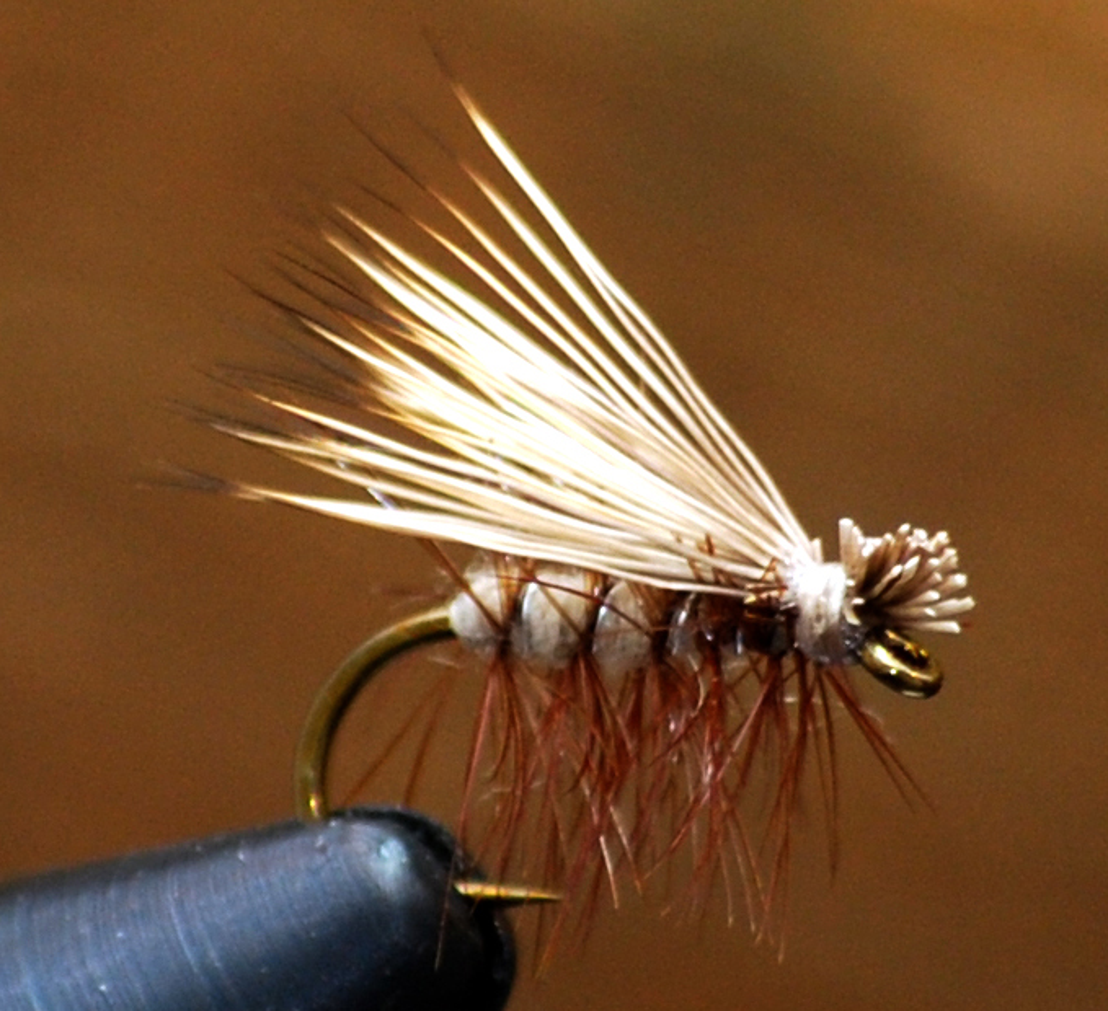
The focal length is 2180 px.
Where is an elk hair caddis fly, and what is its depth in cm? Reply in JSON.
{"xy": [586, 553], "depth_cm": 4.0}
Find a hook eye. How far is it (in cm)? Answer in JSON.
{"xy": [899, 664], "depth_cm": 3.9}
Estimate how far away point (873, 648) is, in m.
0.039
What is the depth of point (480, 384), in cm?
4.2
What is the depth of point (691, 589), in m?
0.040
